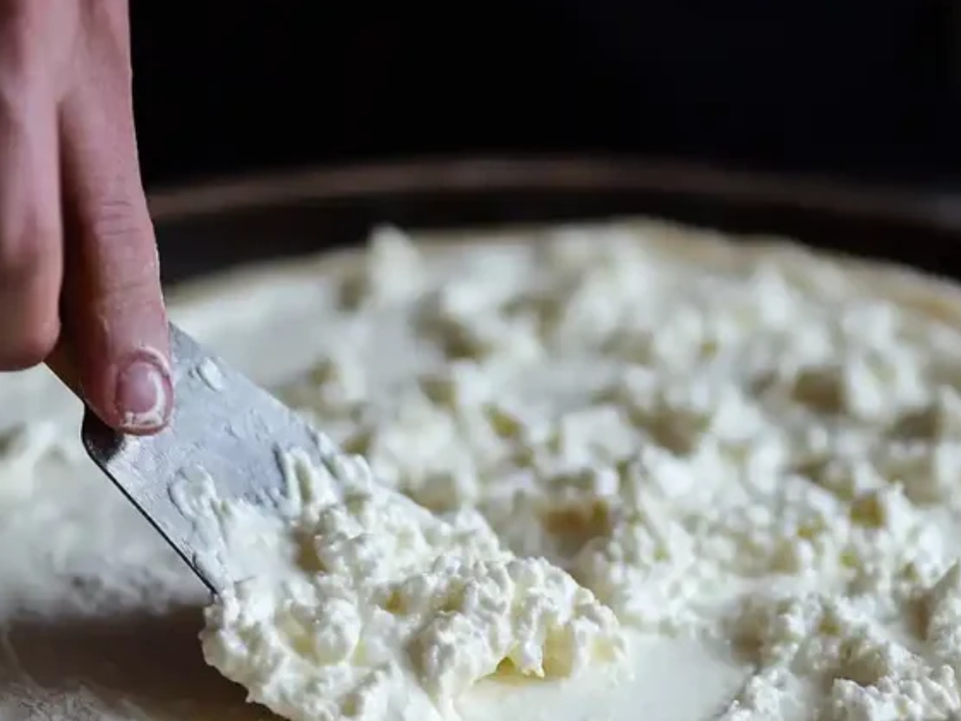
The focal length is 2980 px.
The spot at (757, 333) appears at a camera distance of 615 millimetres.
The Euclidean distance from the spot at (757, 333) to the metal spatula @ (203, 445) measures 159 millimetres.
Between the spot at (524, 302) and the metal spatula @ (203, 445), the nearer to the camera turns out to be the metal spatula @ (203, 445).
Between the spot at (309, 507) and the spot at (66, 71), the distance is 89 millimetres.
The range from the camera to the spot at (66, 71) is 448 millimetres.
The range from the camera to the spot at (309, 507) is 498 millimetres.
